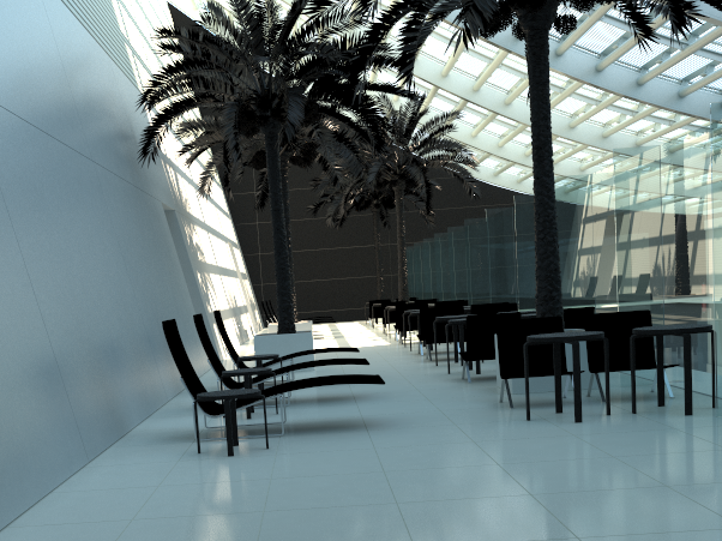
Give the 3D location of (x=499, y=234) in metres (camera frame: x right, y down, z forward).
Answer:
(2.63, -0.64, 20.64)

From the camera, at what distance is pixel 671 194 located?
38.8ft

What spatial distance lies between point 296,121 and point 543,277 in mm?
5592

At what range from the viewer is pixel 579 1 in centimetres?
1234

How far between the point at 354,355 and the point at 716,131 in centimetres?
1232

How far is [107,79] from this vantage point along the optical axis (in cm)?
1765

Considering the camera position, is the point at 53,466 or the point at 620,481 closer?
the point at 620,481

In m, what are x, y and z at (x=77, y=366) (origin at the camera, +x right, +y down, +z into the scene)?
(-2.59, 0.86, 9.38)

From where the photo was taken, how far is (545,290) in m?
12.5

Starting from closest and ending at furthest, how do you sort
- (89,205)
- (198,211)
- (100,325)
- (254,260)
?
(100,325), (89,205), (198,211), (254,260)

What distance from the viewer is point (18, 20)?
11.8 metres

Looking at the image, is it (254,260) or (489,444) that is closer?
(489,444)

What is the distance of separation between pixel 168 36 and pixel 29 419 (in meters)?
12.1

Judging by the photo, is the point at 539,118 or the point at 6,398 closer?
the point at 6,398

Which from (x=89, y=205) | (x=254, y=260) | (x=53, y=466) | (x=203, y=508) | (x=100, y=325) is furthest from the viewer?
(x=254, y=260)

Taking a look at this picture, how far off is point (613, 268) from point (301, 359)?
5.75 m

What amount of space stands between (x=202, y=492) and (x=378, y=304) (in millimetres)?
27104

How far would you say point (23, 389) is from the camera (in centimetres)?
752

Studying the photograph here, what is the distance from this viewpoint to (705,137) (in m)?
10.8

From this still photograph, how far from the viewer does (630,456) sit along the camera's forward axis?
753 cm

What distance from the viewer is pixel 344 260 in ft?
141

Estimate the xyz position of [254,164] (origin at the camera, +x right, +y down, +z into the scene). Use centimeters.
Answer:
(-239, -232, 2386)

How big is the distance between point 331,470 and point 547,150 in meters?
6.18
